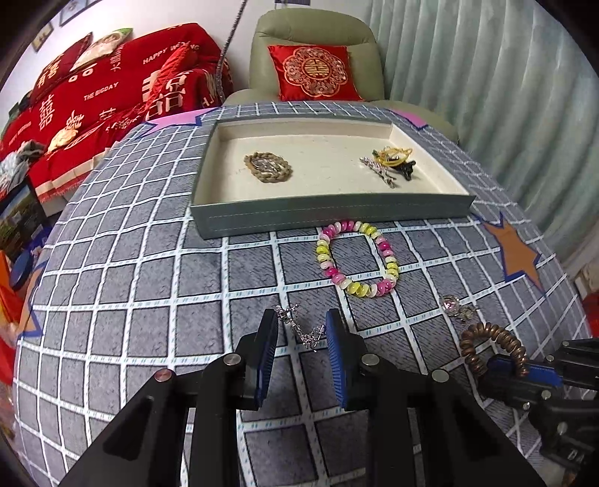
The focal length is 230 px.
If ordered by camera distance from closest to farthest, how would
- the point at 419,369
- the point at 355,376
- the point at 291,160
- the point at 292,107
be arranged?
the point at 355,376 → the point at 419,369 → the point at 291,160 → the point at 292,107

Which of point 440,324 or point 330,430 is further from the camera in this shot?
point 440,324

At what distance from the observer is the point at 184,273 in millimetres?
158

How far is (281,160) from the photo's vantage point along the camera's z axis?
24.8 cm

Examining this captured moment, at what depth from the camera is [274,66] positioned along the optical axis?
2.786 ft

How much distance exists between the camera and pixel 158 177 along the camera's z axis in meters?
0.24

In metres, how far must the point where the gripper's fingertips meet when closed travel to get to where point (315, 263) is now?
0.05

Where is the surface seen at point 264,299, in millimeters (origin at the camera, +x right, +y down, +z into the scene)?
(-25, 29, 151)

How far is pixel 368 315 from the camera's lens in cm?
14.8

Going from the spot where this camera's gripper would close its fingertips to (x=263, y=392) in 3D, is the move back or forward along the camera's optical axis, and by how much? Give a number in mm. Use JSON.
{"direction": "back", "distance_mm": 59}

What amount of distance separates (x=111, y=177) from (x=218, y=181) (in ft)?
0.66

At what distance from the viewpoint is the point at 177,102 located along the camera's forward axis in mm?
654

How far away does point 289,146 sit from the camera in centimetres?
28.8

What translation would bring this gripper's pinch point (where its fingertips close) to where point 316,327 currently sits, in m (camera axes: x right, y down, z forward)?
(0.009, 0.010, 0.010)

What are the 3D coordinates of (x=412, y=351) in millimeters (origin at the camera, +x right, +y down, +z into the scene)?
(73, 63, 132)

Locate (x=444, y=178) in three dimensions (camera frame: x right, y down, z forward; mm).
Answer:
(187, -102, 249)

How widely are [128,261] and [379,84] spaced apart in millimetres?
1457

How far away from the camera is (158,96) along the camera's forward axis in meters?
0.61

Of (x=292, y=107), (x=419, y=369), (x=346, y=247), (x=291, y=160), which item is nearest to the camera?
(x=419, y=369)

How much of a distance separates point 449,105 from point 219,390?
4.143 feet

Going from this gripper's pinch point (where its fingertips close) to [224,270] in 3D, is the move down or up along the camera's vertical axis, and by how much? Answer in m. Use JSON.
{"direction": "up", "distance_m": 0.024}

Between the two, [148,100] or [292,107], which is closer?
[292,107]

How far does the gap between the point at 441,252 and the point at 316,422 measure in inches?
6.96

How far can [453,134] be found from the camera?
0.73 m

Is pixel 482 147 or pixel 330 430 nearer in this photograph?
pixel 330 430

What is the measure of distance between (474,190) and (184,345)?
420 millimetres

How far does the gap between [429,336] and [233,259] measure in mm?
155
